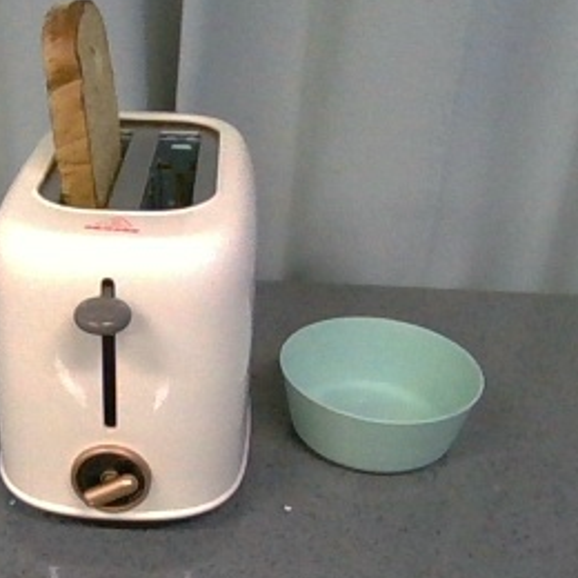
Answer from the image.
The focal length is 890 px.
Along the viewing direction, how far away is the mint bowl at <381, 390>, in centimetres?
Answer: 58.4 cm.
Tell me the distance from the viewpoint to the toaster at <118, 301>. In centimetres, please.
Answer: Depth: 37.6 cm.
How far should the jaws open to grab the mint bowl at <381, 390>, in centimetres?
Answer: About 11.3 cm across.
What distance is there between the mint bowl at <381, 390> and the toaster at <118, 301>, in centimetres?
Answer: It comes to 26.6 cm.
